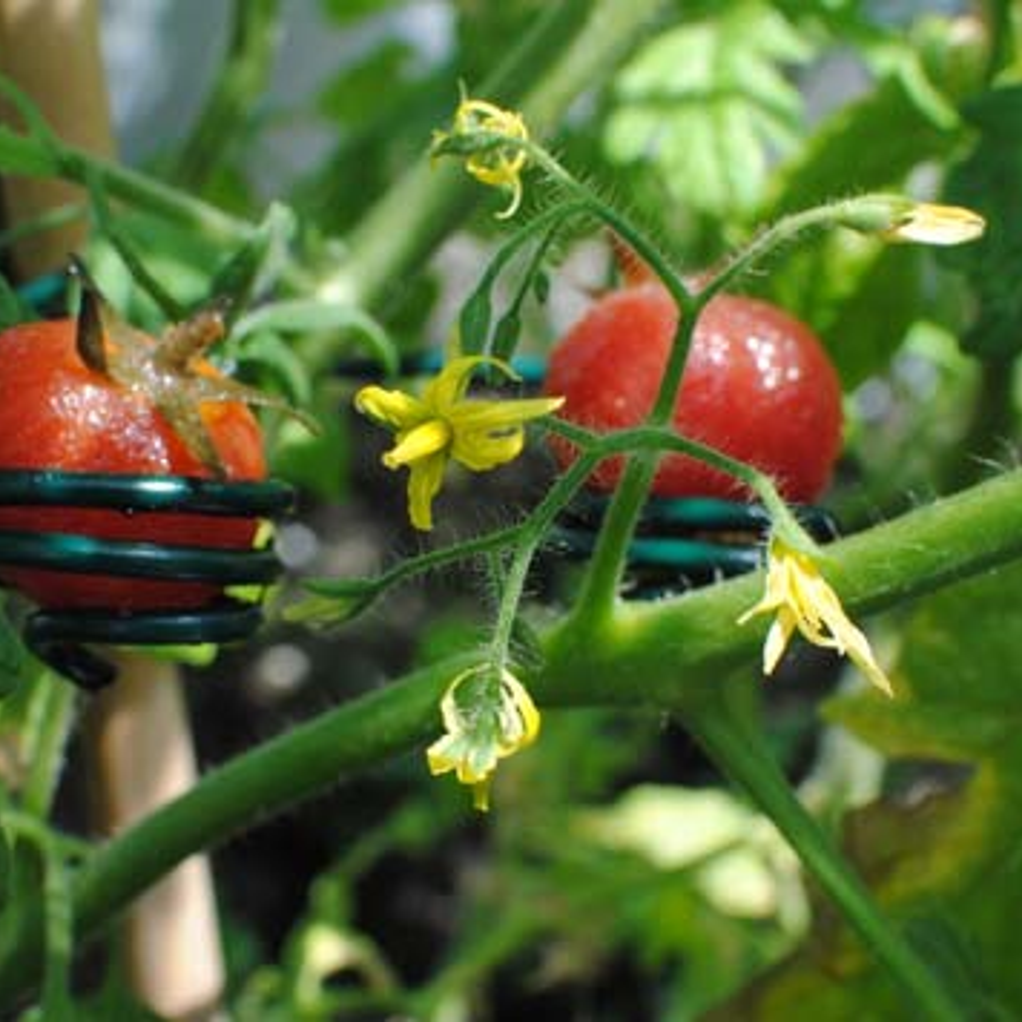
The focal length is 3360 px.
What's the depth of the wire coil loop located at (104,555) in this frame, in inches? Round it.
15
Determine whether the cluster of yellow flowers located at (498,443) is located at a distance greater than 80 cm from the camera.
no
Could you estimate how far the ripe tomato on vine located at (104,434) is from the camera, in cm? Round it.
39
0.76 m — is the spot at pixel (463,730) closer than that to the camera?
yes
